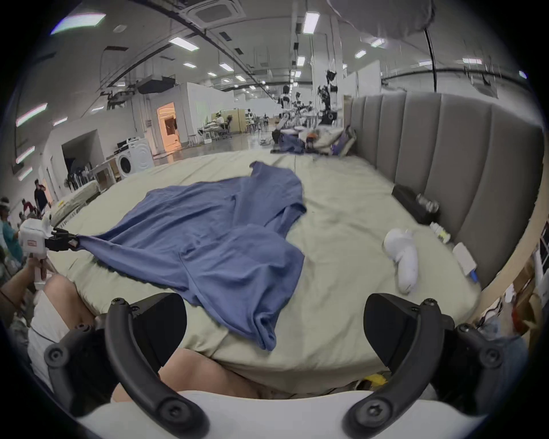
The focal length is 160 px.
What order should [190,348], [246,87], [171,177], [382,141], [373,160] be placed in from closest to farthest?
[190,348]
[382,141]
[373,160]
[171,177]
[246,87]

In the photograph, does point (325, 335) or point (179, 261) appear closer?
point (325, 335)

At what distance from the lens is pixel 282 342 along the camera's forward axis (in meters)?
0.154

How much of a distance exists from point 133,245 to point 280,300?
14.47 inches

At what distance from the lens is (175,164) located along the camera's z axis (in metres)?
1.002

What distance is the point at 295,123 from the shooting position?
13.710ft

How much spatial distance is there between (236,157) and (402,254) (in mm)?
933

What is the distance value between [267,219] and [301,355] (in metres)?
0.265

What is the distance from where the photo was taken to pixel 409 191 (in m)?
0.373

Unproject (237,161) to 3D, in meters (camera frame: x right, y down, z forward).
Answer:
(-0.194, -0.309, 0.810)

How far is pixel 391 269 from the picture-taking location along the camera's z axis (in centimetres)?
21.7

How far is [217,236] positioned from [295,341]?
24.1 centimetres

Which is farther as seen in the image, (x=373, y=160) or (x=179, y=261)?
(x=373, y=160)

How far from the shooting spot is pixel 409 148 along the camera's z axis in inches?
14.15

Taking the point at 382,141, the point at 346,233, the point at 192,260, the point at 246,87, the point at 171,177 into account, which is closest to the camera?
the point at 192,260

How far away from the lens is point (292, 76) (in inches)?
204.94

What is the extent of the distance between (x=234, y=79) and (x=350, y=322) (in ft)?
27.116

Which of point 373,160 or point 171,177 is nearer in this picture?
point 373,160

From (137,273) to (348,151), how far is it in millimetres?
1008

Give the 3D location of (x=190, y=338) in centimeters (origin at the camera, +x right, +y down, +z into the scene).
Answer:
(-10.6, 15.1, 15.2)

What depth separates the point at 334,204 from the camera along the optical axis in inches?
15.21

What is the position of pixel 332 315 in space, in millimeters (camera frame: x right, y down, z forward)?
(75, 122, 176)

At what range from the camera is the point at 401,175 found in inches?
16.79
